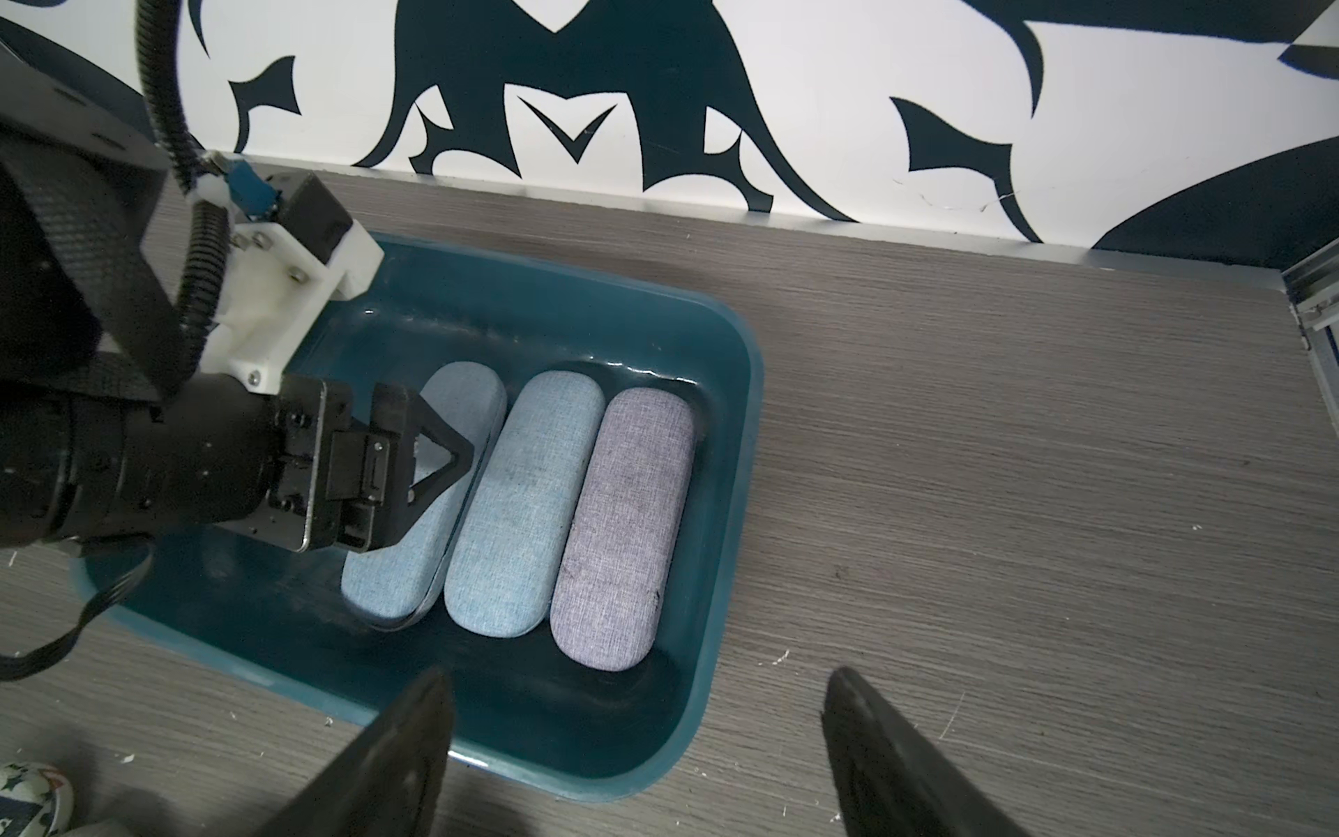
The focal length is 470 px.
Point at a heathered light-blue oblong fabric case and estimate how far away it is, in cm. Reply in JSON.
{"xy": [513, 530], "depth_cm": 26.3}
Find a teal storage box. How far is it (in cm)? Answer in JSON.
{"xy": [583, 722], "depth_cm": 25.1}
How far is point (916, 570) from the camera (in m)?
0.29
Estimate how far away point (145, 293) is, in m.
0.12
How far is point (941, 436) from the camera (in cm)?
32.0
